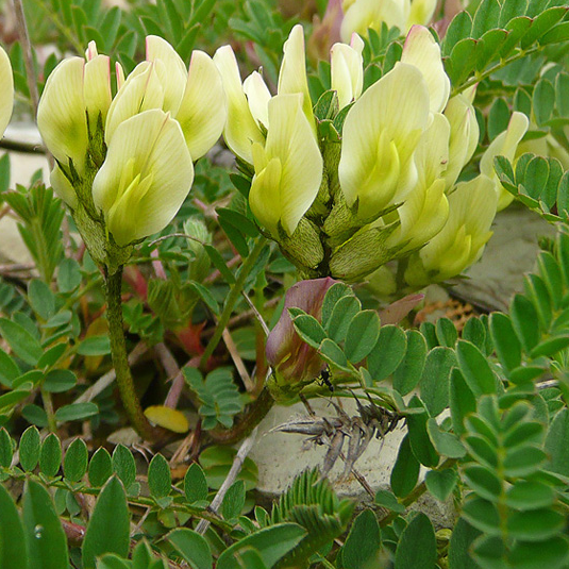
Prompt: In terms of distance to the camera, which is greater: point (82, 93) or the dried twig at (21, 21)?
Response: the dried twig at (21, 21)

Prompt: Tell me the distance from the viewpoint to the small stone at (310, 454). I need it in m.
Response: 0.198 metres

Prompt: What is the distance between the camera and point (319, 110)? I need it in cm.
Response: 17.9 centimetres

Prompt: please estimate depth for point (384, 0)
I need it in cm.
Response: 22.6 centimetres

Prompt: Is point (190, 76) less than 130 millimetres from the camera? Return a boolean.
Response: false

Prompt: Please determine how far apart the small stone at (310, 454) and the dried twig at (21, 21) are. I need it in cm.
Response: 8.9 centimetres

